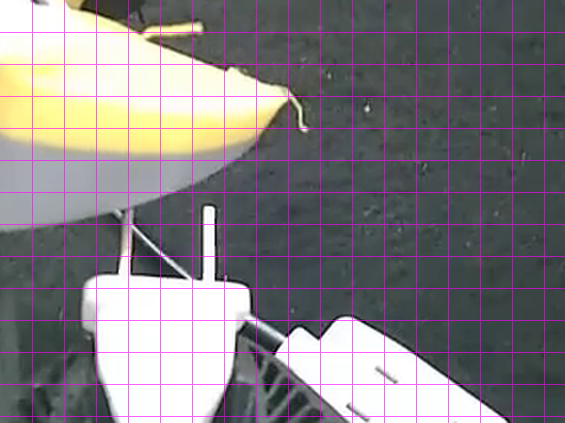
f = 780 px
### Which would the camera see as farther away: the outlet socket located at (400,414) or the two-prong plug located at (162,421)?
the outlet socket

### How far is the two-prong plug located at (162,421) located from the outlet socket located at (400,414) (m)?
~0.09m

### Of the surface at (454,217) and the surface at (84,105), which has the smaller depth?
the surface at (84,105)

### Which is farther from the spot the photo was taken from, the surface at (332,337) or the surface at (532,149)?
the surface at (532,149)

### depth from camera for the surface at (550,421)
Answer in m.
~0.21m

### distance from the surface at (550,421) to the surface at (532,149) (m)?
~0.08m

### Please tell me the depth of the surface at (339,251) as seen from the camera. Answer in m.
~0.22m

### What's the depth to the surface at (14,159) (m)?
~0.08m

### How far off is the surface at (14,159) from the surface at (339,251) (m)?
~0.15m

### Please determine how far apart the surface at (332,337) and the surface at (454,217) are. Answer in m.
~0.06m

